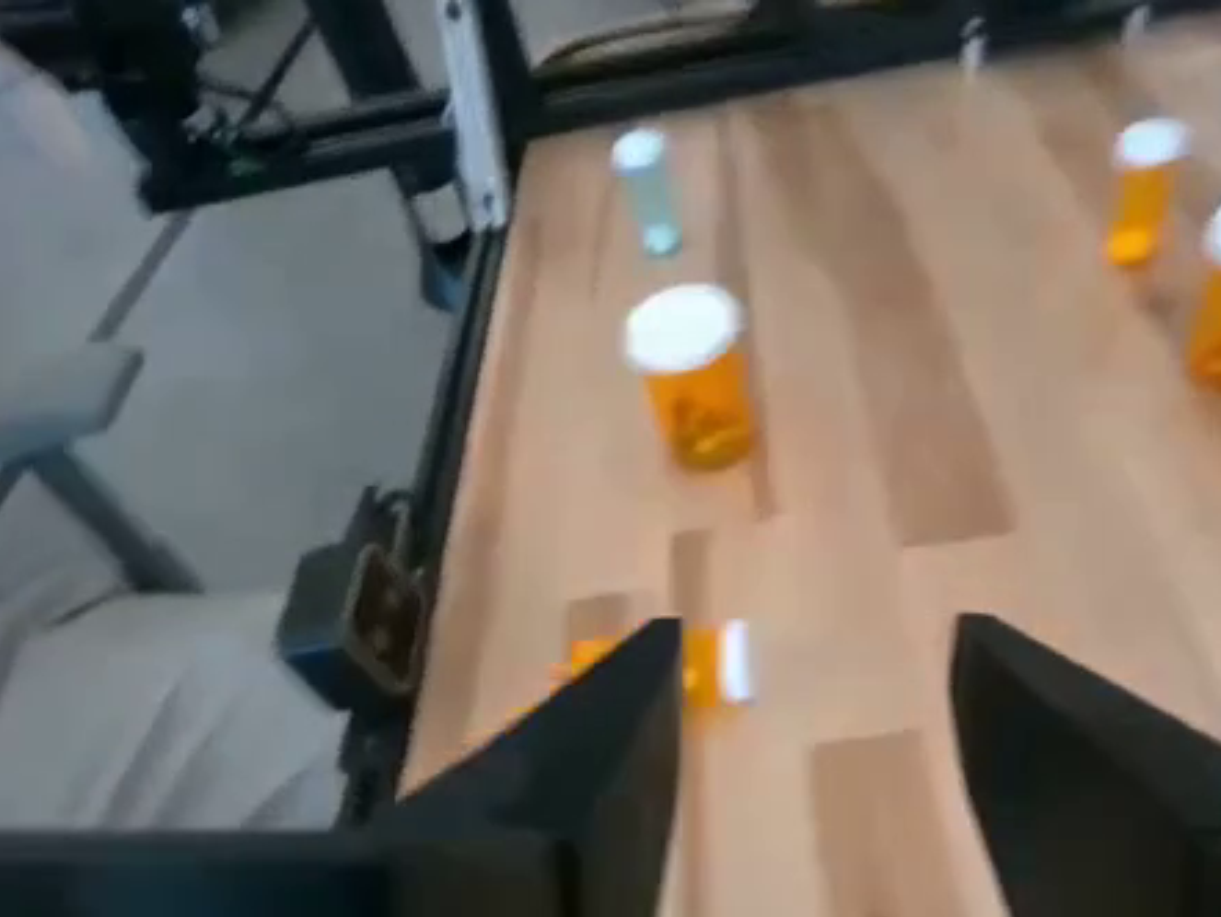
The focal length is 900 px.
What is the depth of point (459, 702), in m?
0.332
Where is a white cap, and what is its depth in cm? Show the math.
Location: (686, 321)
Opposite edges: (625, 330), (741, 330)
Size in the image = 741 - 625 = 116 px
Real size ≈ 4.6 cm
Depth = focal length · real size / size in the image = 900 · 4.6 / 116 = 35.7 cm
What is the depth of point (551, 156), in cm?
61.5
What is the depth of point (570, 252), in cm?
52.7
